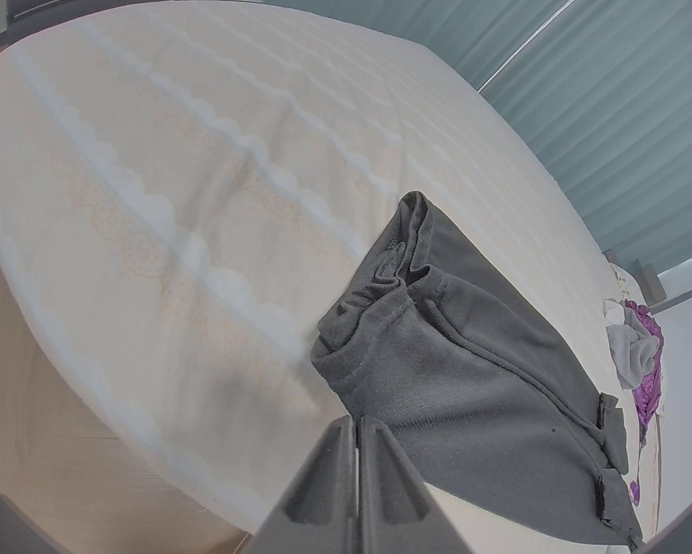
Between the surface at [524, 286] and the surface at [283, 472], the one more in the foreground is the surface at [283, 472].
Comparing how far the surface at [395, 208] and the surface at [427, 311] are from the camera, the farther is the surface at [395, 208].
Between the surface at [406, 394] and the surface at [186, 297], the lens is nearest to the surface at [186, 297].
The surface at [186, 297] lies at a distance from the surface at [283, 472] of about 90 millimetres.
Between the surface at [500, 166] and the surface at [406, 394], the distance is 522 millimetres.
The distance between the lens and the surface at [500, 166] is 461 millimetres.
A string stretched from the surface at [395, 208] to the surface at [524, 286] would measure 198 millimetres.
